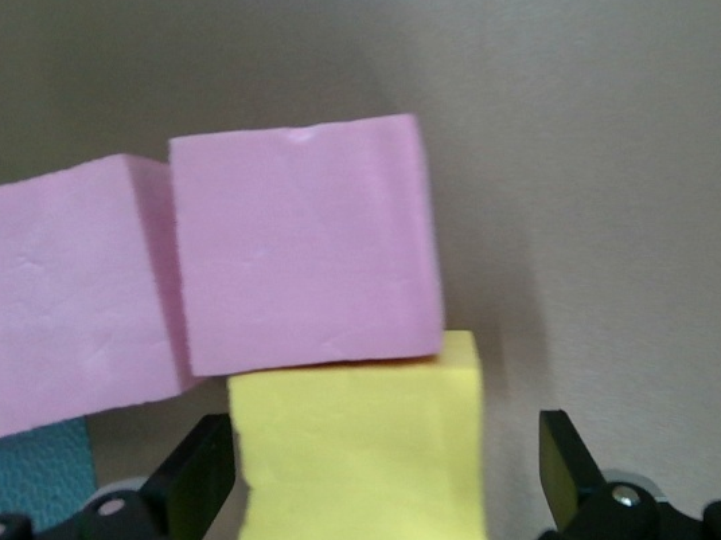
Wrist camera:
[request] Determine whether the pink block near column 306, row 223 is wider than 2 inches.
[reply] Yes
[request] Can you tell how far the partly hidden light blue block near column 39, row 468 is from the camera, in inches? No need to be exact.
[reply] ~6 inches
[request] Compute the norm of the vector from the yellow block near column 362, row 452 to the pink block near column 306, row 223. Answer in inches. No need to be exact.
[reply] ~2 inches
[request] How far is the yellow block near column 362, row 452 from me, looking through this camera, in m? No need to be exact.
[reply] ~0.12 metres
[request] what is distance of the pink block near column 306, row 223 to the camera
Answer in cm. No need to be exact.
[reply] ~13 centimetres
